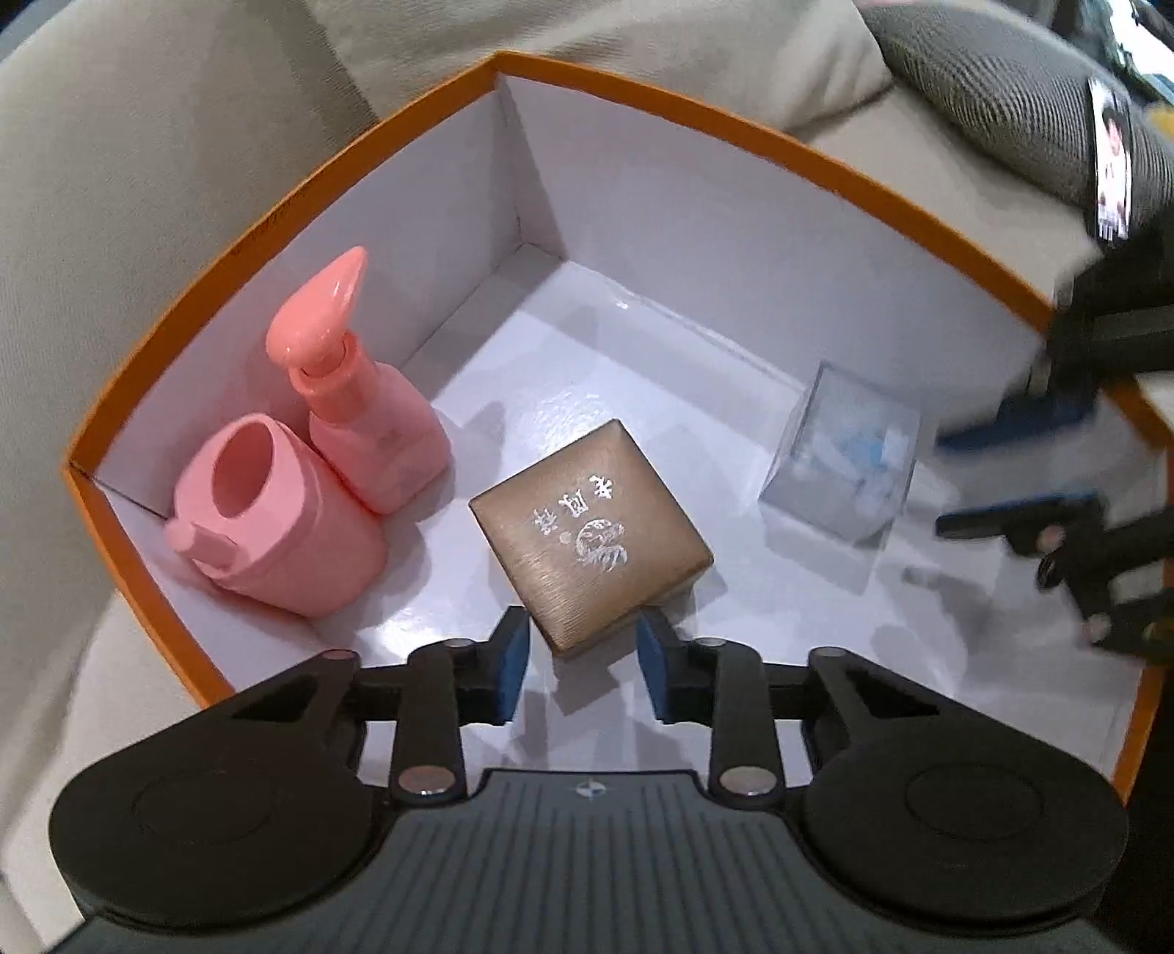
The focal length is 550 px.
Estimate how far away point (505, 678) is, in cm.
10.0
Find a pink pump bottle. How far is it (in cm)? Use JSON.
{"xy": [373, 425], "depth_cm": 17.3}
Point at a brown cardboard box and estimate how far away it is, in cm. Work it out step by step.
Position in the image: (588, 534)
Edges: (513, 583), (667, 490)
Span in pixels = √((667 - 513)² + (583 - 490)²) = 180 px
Real span ≈ 5.1 cm
Depth = focal length × real span / span in pixels = 550 × 5.1 / 180 = 15.6 cm
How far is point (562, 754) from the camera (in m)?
0.178
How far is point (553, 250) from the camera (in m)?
0.255
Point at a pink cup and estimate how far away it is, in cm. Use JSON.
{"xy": [266, 521], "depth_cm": 14.6}
